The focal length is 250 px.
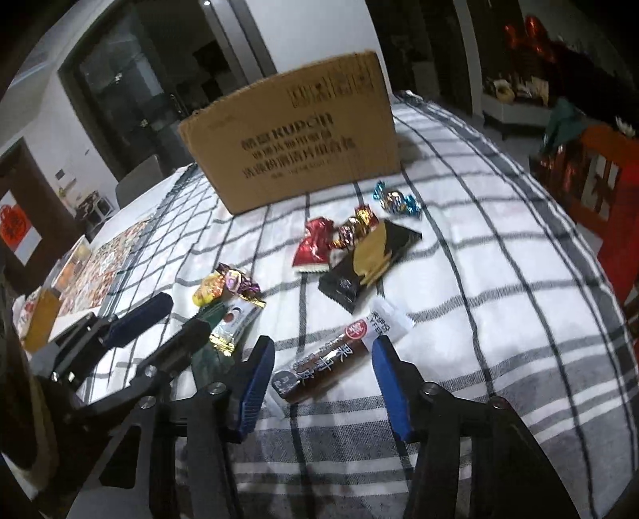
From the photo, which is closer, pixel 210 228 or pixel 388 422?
pixel 388 422

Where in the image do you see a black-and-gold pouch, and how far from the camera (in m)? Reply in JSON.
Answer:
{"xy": [370, 260], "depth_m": 0.186}

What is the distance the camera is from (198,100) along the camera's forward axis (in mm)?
2740

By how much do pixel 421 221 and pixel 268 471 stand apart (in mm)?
232

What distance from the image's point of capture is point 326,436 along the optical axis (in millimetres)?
126

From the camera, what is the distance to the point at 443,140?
0.965 feet

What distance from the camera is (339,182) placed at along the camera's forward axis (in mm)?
278

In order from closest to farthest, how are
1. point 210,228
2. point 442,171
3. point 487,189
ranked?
point 487,189
point 442,171
point 210,228

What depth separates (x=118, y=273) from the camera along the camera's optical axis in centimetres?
37.3

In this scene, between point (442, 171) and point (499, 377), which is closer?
point (499, 377)

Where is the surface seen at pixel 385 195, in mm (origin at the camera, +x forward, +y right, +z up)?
(227, 61, 79)

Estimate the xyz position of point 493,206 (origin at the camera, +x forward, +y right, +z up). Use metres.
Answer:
(0.193, 0.166, 0.067)

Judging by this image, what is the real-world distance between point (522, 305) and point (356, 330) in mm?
123

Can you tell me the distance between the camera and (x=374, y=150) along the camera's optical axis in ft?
0.80

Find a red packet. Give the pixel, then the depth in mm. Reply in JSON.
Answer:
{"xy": [314, 246], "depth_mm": 207}

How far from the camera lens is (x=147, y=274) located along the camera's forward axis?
31.5cm

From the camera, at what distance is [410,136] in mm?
326

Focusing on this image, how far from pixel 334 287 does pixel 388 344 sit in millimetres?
85

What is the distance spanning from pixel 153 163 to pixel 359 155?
2.990 feet
